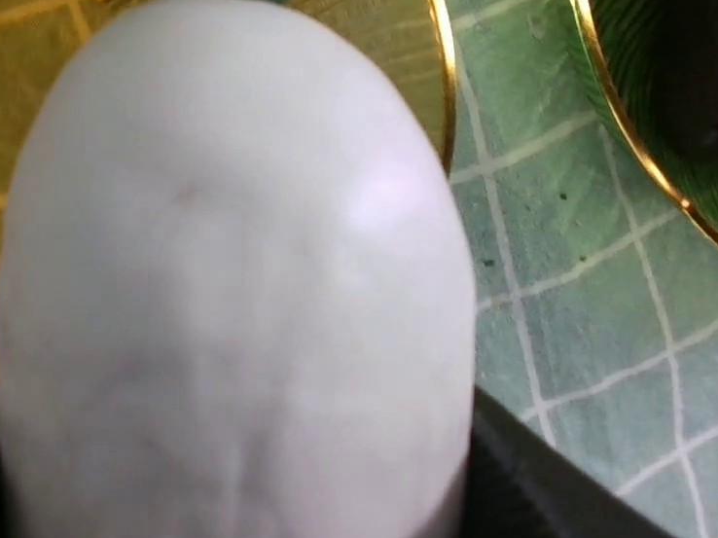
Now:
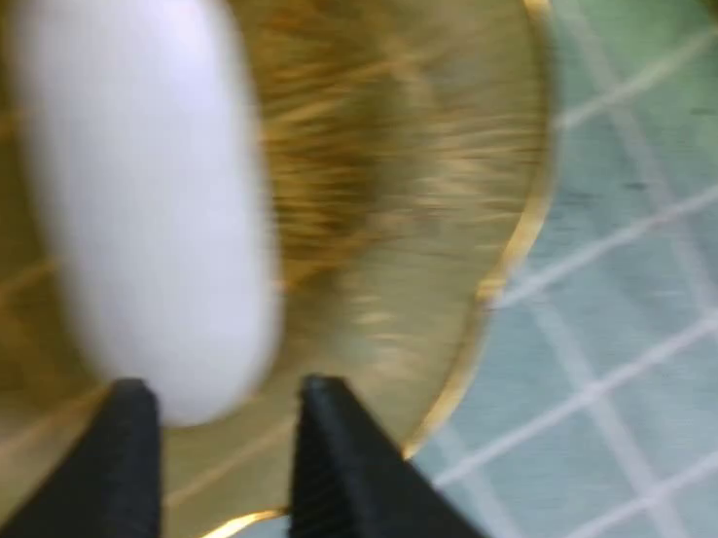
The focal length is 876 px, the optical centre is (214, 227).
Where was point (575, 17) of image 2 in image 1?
[464, 80]
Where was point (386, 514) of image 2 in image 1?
on the gripper
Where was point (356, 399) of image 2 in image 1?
on the gripper
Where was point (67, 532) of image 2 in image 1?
on the gripper
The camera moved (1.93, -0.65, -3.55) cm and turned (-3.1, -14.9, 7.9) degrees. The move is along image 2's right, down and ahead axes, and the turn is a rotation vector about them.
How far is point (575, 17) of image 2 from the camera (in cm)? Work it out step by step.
Match in image 1: (464, 80)
Lens distortion: small
Corrected for the turn = (464, 80) rotated by (3.1, 14.9, -7.9) degrees = (711, -44)
Disparity in x = 711 - 575 = 136 px
Pixels from centre = 711 - 214 = 497 px
Depth = (focal length × move right - pixels from centre × move ahead) / disparity = (876 × 1.93 - 497 × (-3.55)) / 136 = (1690.68 - (-1764.35)) / 136 = 3455.03 / 136 = 25.4 cm
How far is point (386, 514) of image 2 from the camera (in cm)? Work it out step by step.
Match in image 1: it moves with the camera, so can't triangulate
Depth by eye ≈ 8.1 cm
